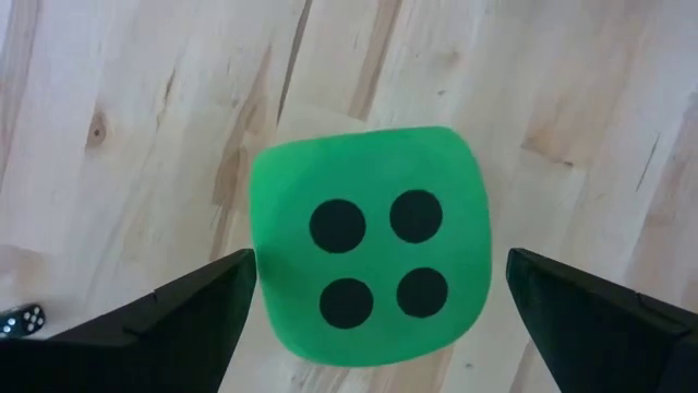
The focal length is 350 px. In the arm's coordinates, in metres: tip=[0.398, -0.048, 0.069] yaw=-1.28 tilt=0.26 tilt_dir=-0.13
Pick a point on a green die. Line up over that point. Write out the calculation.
Green die: pixel (369, 241)
Where the gripper would land: (384, 261)
Gap right in the picture ≈ -0.005 m
Gap up in the picture ≈ 0.007 m
Picture right, in the arm's axes = (cos(yaw), sin(yaw)) = (cos(-1.28), sin(-1.28)) = (0.287, -0.958)
Picture up, in the arm's axes = (-sin(yaw), cos(yaw)) = (0.958, 0.287)
Move = gap right * picture right + gap up * picture up = -0.005 * (0.287, -0.958) + 0.007 * (0.958, 0.287) = (0.005, 0.007) m
New position = tip + move = (0.398, -0.048) + (0.005, 0.007) = (0.403, -0.041) m
Distance to move = sqrt(0.005^2 + 0.007^2) = 0.009 m
Lined up already (within 0.02 m)? 0.009 < 0.02, so yes
